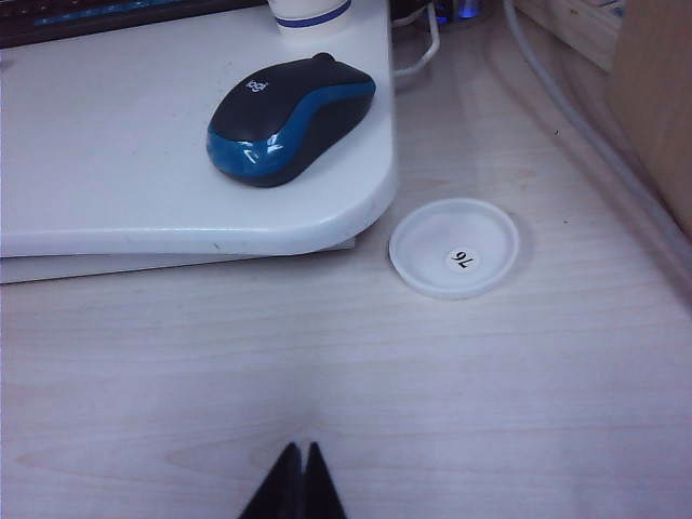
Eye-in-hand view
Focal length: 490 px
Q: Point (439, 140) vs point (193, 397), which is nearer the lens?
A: point (193, 397)
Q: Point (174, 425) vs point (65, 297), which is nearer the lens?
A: point (174, 425)
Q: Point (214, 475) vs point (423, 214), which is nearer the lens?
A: point (214, 475)
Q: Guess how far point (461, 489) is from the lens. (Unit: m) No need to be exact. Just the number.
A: 0.19
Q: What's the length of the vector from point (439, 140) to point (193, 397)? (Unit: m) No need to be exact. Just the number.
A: 0.22
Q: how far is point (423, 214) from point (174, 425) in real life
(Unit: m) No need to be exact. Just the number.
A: 0.17
